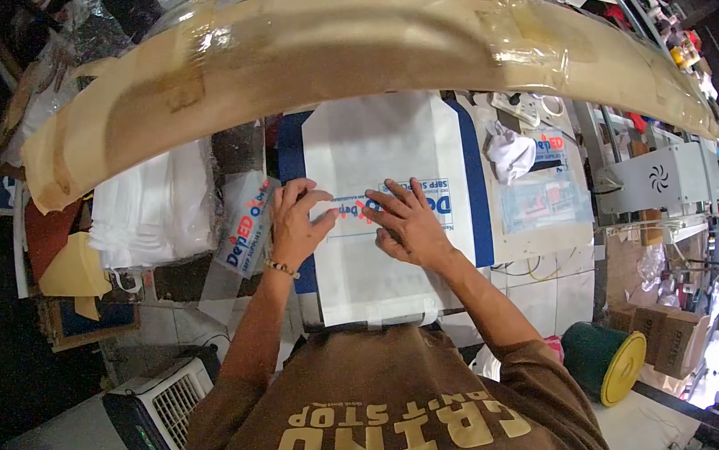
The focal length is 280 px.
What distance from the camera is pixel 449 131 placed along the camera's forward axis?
472 mm

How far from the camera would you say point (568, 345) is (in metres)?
1.230

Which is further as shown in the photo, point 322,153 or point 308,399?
point 322,153

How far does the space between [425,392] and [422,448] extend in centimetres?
9.1

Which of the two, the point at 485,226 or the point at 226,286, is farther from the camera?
the point at 226,286

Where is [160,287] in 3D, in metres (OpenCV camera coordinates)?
(-0.541, 0.163, 0.596)

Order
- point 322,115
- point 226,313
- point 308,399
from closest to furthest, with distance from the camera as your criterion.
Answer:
1. point 308,399
2. point 322,115
3. point 226,313

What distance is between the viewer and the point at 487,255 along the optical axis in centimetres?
48.9

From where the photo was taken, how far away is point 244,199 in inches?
23.98

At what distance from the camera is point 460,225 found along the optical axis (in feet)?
1.577

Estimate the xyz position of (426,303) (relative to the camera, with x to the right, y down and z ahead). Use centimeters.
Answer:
(12.2, 14.3, 48.3)

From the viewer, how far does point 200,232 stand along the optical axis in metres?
0.540

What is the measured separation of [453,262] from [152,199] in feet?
1.892

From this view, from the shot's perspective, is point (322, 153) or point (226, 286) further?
point (226, 286)

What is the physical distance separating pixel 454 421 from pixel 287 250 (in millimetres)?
326

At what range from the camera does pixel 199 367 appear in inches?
39.15

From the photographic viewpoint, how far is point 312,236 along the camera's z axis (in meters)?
0.432

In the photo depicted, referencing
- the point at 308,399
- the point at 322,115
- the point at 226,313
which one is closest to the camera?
the point at 308,399

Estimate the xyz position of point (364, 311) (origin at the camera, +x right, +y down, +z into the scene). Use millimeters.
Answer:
(8, 155, 480)

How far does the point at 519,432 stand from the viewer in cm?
17.8

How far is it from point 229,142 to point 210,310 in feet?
1.387

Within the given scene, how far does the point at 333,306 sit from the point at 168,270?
0.476 m

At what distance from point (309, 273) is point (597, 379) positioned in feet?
5.693
